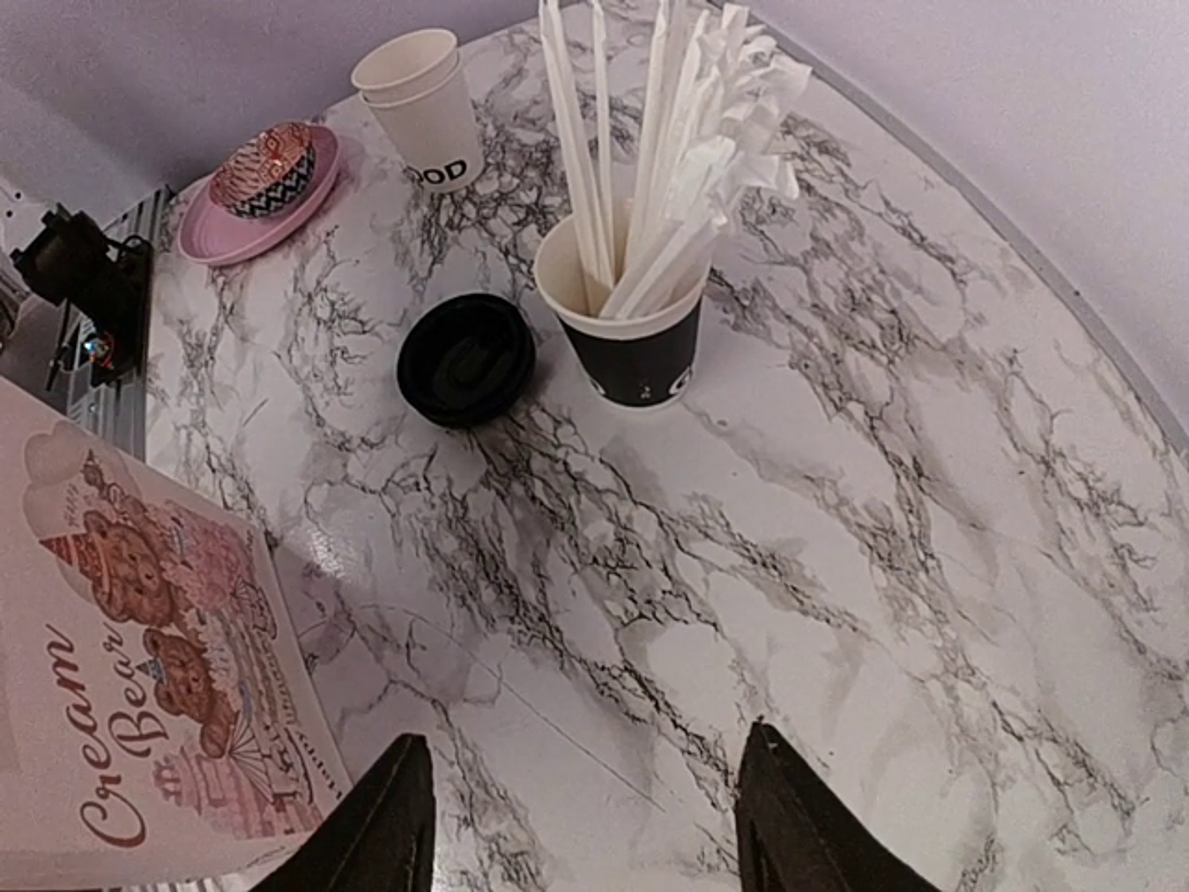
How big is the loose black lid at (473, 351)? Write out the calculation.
True span ≈ 9.1 cm
Opposite edges: (423, 414), (513, 304)
Span in pixels = √((513 - 423)² + (414 - 304)²) = 142 px
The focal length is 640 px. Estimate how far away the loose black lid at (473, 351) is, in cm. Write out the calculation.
Distance = focal length · true span / span in pixels = 640 · 9.1 / 142 = 41.0 cm
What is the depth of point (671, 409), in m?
0.391
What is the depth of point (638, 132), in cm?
52.1
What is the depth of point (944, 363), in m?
0.370
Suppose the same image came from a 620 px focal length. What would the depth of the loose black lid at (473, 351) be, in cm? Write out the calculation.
Distance = focal length · true span / span in pixels = 620 · 9.1 / 142 = 39.7 cm
